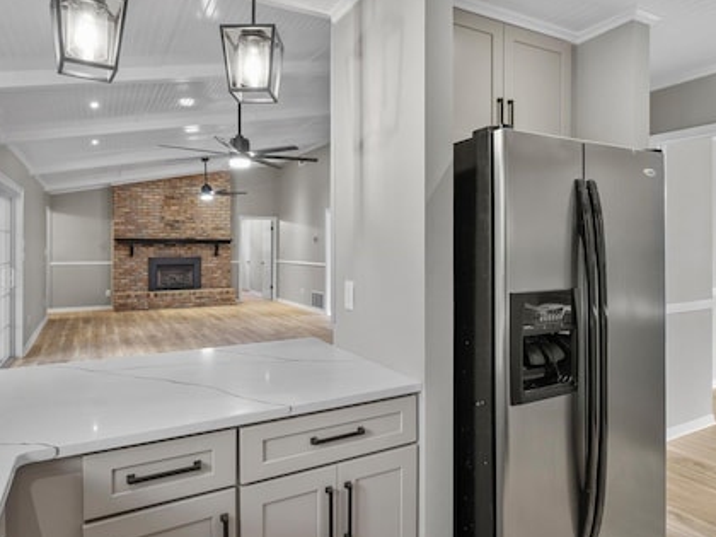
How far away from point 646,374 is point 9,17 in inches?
129

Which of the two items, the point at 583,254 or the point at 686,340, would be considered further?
the point at 686,340

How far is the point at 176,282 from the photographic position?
11.0 meters

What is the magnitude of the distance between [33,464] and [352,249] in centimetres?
132

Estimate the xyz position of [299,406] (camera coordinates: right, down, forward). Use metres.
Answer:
(-0.17, 0.40, 1.57)

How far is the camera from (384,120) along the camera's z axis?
6.51 feet

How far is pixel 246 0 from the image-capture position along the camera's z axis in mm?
2379

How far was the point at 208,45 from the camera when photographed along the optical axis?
3129mm

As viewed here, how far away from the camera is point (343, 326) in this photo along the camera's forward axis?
2323mm

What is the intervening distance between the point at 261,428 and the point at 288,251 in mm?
9929

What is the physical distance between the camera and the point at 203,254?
11210 mm

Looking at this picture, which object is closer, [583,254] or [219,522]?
[219,522]

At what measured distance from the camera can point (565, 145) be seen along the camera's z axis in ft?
6.08

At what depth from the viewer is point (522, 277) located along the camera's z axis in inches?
70.0

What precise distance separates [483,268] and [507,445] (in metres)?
0.59

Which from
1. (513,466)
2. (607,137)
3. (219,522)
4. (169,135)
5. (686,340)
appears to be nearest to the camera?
(219,522)

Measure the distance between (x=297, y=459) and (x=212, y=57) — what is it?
273 cm

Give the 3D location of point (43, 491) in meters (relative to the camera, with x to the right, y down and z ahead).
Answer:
(-0.74, 0.52, 1.31)

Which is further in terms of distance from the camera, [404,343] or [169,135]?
[169,135]

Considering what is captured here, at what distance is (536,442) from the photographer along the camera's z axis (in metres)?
1.82

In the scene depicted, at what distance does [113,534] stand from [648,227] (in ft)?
6.80

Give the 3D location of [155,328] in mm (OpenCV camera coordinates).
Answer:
(-3092, 902, 8368)

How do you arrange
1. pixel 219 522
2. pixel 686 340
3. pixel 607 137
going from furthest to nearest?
pixel 686 340
pixel 607 137
pixel 219 522
